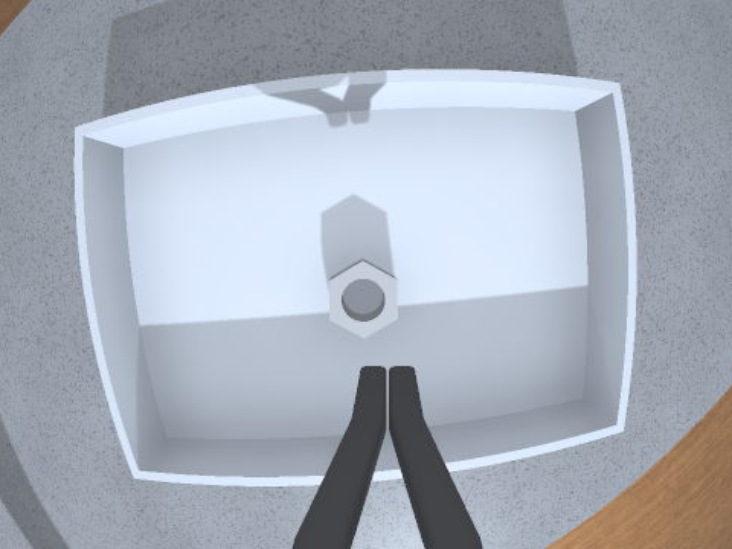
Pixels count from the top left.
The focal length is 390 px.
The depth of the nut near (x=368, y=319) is 19cm.
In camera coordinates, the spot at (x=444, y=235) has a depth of 20cm.
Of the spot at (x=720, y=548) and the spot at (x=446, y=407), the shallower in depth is the spot at (x=446, y=407).
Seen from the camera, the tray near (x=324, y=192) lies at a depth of 19cm.
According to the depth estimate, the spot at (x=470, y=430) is 20cm from the camera.
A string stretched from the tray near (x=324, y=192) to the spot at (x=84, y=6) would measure 23cm.
